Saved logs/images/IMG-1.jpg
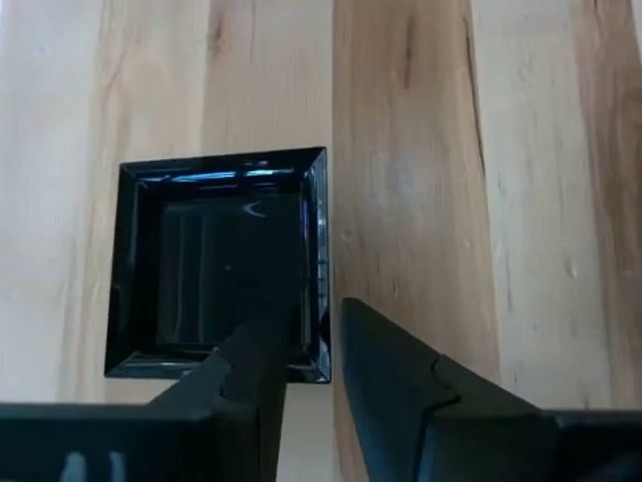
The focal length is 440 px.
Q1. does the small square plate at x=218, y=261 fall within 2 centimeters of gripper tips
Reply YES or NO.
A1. NO

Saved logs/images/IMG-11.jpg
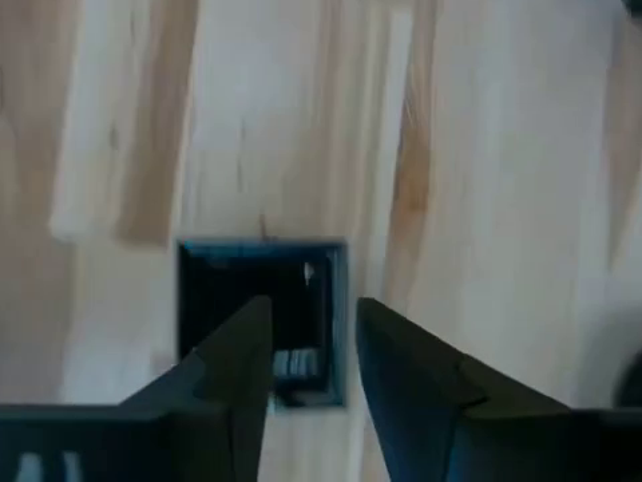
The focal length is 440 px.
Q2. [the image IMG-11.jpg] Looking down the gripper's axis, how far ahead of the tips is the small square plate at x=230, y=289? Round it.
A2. 5 centimeters

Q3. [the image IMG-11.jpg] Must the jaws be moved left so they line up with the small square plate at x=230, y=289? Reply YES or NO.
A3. YES

